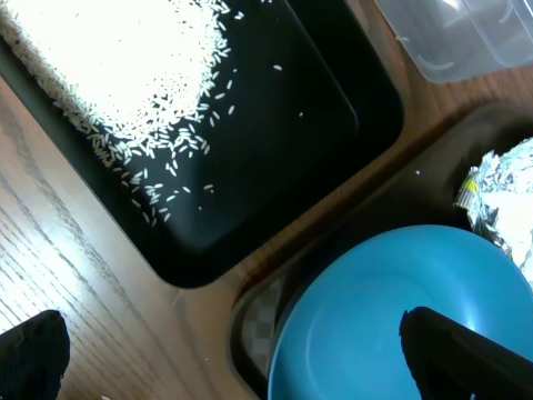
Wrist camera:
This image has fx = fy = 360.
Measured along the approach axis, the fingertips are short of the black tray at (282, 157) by 17 centimeters.
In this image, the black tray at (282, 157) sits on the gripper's right.
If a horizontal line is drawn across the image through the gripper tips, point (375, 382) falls below it.
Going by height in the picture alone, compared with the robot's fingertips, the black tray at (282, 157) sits higher.
